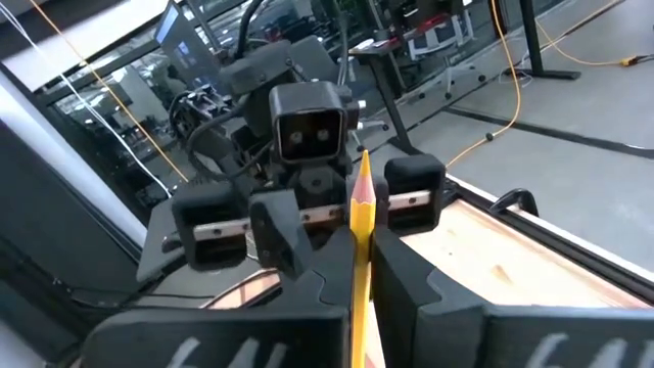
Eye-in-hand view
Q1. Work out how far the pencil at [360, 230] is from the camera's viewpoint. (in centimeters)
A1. About 9.8 centimeters.

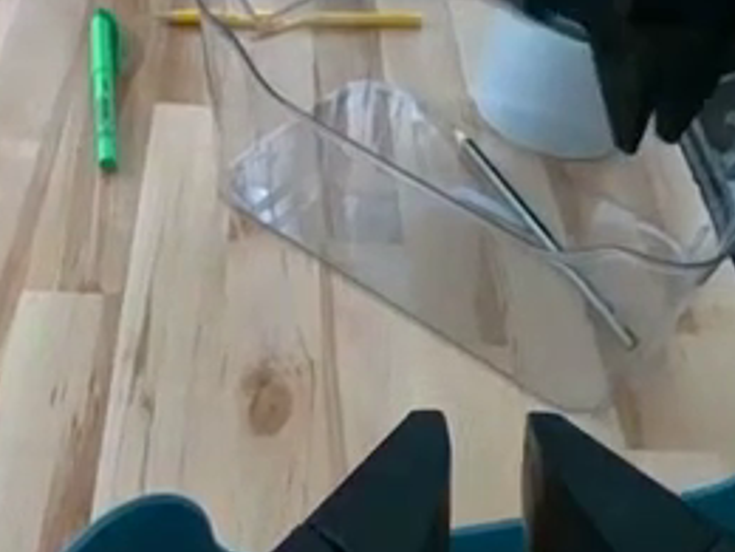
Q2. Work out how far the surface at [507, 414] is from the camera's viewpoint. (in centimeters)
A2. About 40.4 centimeters.

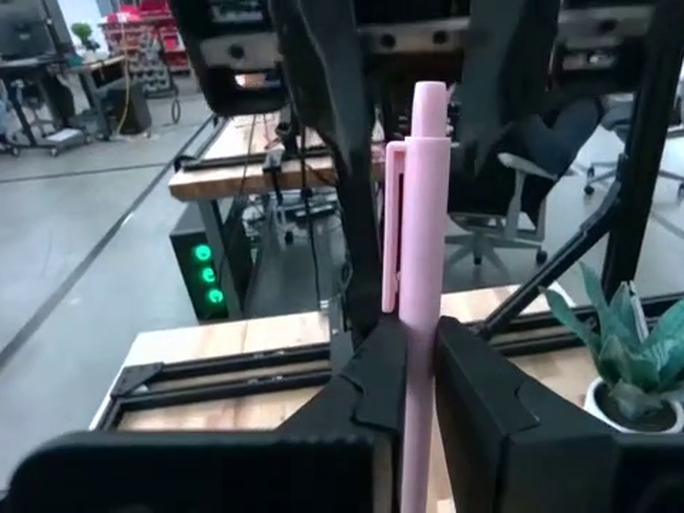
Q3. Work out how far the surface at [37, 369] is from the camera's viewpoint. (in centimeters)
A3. About 231.8 centimeters.

